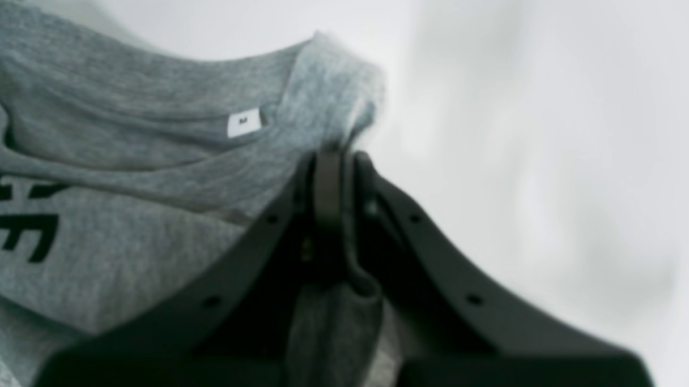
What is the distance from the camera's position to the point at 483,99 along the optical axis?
15.5 cm

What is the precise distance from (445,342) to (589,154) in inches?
5.36

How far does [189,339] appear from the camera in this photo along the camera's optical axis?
0.161 ft

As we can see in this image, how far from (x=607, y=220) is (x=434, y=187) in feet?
0.26

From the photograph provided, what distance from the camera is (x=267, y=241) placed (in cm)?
7.6

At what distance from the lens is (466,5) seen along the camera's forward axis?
16.1cm

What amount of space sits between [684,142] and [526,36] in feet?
0.29

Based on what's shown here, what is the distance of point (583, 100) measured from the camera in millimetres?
149

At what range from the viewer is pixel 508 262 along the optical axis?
0.14 metres

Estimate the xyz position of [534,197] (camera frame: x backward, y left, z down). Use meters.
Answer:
(-0.146, -0.090, 0.002)

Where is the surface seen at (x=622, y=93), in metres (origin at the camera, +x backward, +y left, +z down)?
(-0.148, -0.135, -0.048)

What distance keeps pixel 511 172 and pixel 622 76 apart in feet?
0.24

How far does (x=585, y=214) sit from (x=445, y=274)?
0.393 feet

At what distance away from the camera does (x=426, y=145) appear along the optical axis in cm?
15.4

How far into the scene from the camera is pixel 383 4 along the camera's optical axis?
16.5 centimetres

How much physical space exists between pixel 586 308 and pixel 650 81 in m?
0.11

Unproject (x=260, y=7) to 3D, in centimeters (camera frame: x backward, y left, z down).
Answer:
(-16.8, 4.6, -10.2)

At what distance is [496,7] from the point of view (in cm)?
15.9
